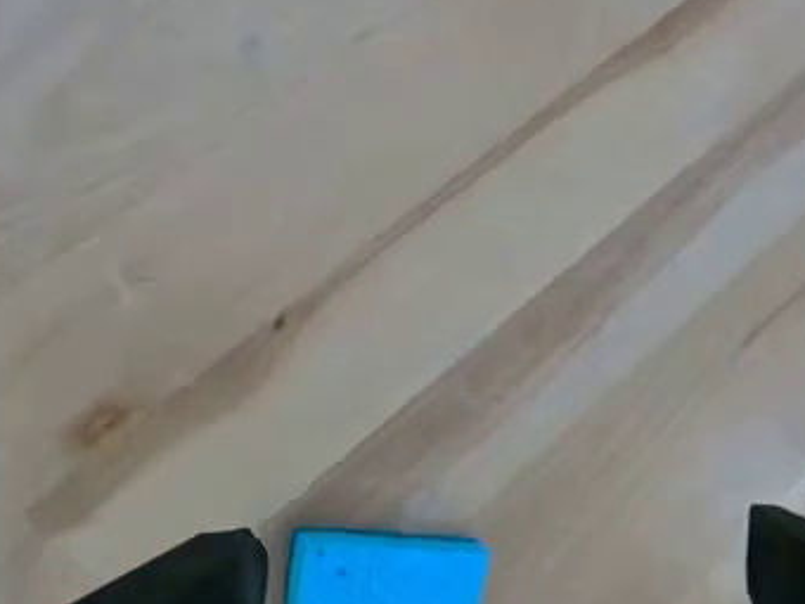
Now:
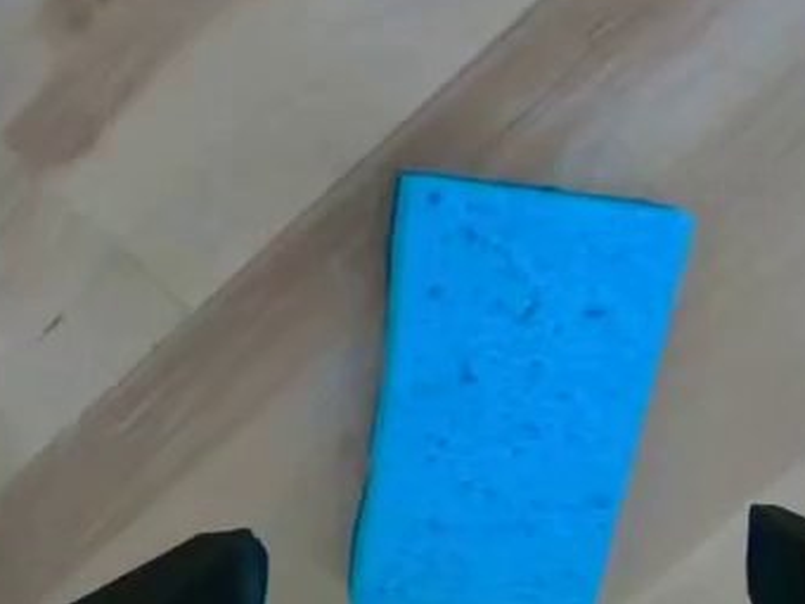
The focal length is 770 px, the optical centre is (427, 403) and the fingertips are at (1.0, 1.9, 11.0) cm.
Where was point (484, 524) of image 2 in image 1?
out of view
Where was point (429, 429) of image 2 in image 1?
out of view
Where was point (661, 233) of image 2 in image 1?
[468, 562]
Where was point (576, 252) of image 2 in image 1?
[412, 580]
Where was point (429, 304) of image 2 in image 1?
out of view
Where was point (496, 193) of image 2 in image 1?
[359, 543]
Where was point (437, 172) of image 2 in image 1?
[321, 527]
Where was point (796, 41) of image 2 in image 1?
[549, 434]
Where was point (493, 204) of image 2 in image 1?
[357, 552]
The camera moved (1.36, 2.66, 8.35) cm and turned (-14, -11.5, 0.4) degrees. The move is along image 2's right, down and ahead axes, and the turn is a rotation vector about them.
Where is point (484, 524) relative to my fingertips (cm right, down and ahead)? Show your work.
Match in image 1: out of view, so can't triangulate
Depth: about 18.0 cm
Right of the camera = (x - centre x) * depth / focal length = (484 - 427) * 18.0 / 770 = 1.3 cm
Down from the camera = (y - centre y) * depth / focal length = (524 - 403) * 18.0 / 770 = 2.8 cm
From the fingertips = (right, down, depth) - fingertips = (1.3, 2.8, 18.0) - (1.0, 1.9, 11.0) = (0.3, 0.9, 7.0) cm
If I closed now, would that point be between the fingertips? no
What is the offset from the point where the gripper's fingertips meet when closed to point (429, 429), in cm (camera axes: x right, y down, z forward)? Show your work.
Match in image 1: out of view, so can't triangulate
Depth: about 16.6 cm
Right of the camera = (x - centre x) * depth / focal length = (429 - 427) * 16.6 / 770 = 0.0 cm
Down from the camera = (y - centre y) * depth / focal length = (429 - 403) * 16.6 / 770 = 0.6 cm
From the fingertips = (right, down, depth) - fingertips = (0.0, 0.6, 16.6) - (1.0, 1.9, 11.0) = (-1.0, -1.3, 5.6) cm
If I closed now, would that point be between the fingertips? no
